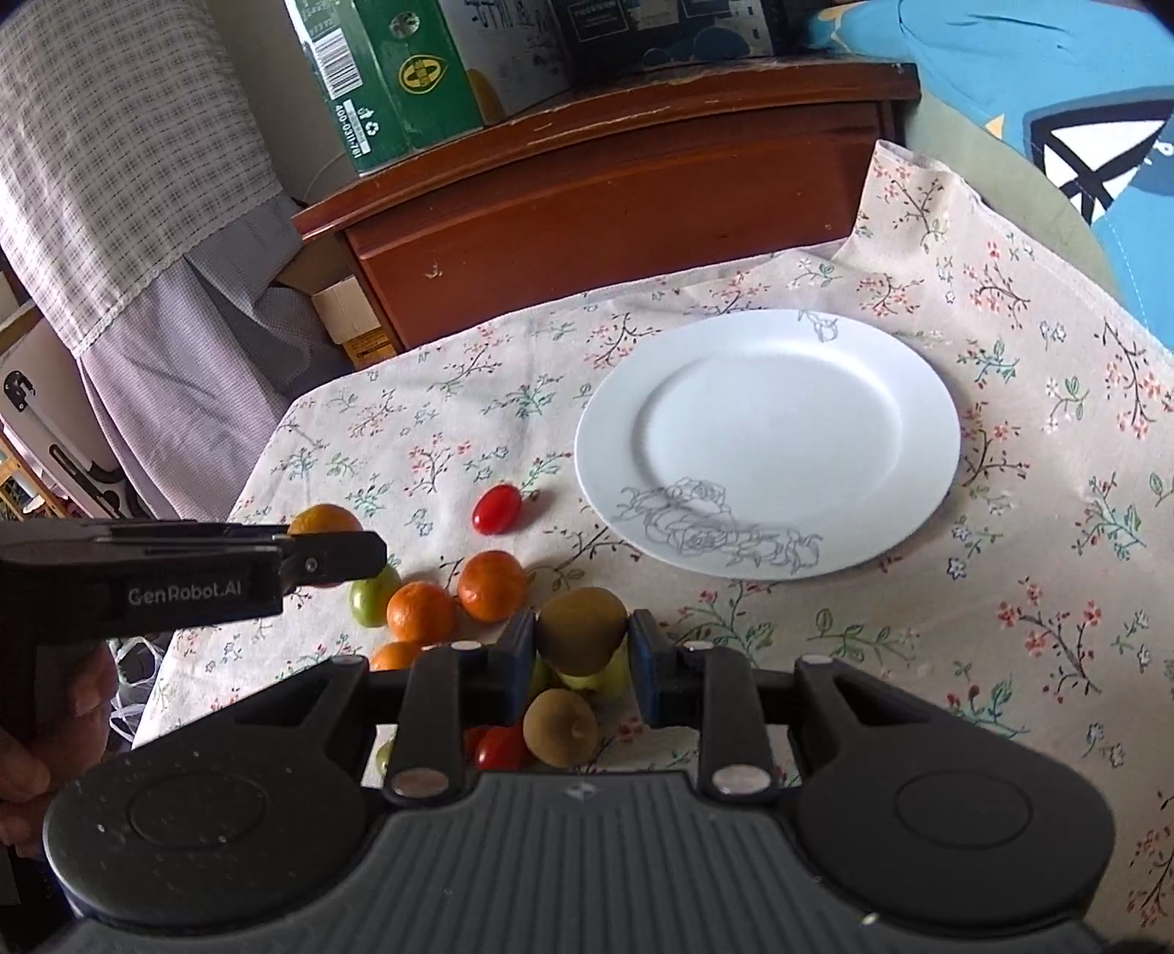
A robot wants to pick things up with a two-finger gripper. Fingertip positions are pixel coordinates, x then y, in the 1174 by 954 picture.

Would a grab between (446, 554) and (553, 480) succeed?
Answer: Yes

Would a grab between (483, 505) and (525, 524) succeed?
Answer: Yes

